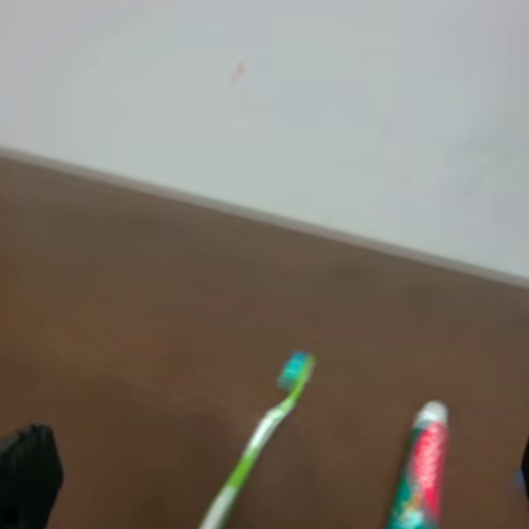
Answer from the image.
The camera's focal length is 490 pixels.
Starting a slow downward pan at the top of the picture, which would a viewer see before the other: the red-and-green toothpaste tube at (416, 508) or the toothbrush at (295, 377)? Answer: the toothbrush
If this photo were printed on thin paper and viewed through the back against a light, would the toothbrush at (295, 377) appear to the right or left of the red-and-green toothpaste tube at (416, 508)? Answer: right
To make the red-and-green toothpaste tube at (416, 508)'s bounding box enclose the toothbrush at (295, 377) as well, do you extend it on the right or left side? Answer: left
